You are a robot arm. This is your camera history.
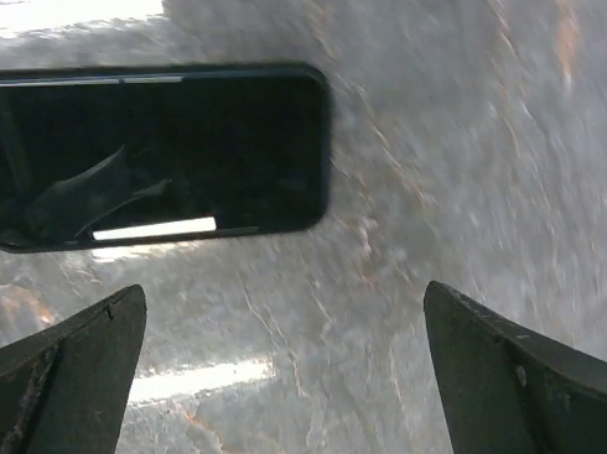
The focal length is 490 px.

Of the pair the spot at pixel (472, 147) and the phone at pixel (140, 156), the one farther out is the spot at pixel (472, 147).
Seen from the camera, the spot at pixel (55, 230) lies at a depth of 21 cm.
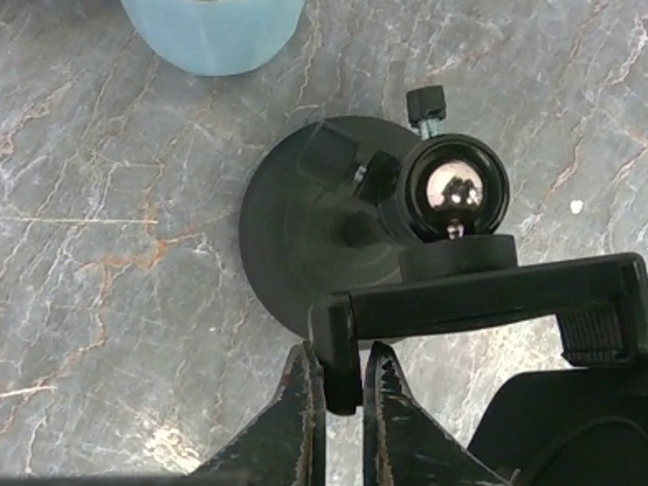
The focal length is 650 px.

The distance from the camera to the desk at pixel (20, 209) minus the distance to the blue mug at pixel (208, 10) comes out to 8 cm.
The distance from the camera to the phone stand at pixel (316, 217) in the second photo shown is 30 cm.
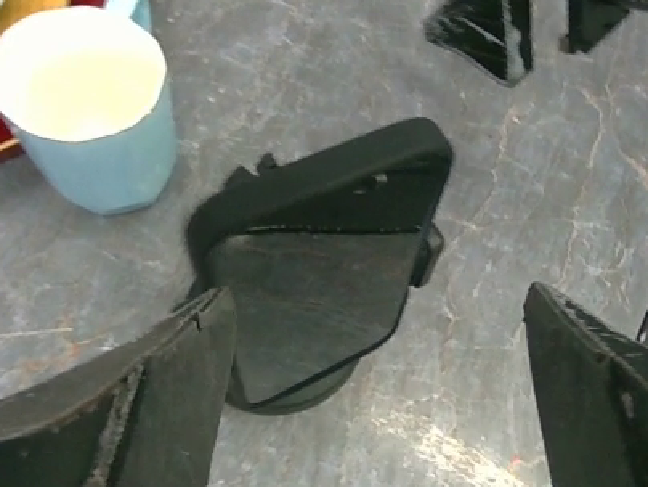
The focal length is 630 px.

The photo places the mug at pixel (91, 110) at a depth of 32 cm.
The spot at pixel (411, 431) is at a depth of 38 cm.
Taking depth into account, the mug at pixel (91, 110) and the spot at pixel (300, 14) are 23 cm apart.
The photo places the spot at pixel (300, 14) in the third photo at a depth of 49 cm.
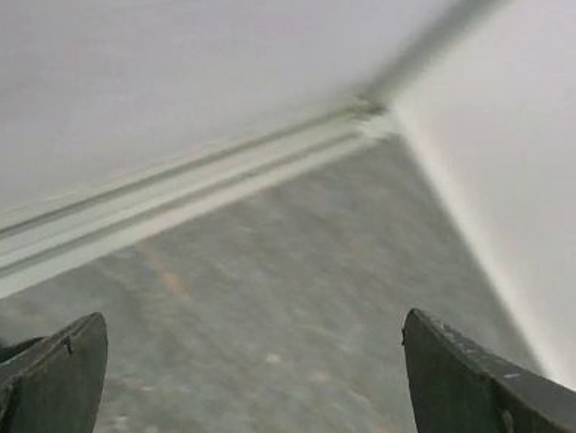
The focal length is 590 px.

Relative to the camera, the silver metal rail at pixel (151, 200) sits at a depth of 53 cm.
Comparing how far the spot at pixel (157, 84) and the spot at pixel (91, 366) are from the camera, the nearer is the spot at pixel (91, 366).
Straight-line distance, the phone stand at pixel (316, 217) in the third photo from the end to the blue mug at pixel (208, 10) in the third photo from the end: 11 cm.
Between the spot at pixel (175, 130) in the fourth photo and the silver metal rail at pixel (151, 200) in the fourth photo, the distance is 7 cm.
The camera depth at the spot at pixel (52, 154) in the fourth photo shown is 44 cm.
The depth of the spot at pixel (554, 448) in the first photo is 8 cm.
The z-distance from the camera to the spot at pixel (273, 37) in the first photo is 20 cm.
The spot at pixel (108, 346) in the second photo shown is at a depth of 30 cm.
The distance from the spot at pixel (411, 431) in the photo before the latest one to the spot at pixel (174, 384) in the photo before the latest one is 29 cm.
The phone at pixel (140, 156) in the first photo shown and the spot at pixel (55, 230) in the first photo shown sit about 5 cm from each other.
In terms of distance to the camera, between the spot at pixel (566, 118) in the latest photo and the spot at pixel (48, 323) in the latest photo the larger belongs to the spot at pixel (566, 118) in the latest photo.
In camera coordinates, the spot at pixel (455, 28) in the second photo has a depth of 34 cm.
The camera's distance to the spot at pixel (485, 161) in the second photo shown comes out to 16 cm.
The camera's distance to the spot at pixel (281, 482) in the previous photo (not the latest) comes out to 36 cm.
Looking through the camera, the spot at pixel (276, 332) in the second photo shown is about 31 cm away.
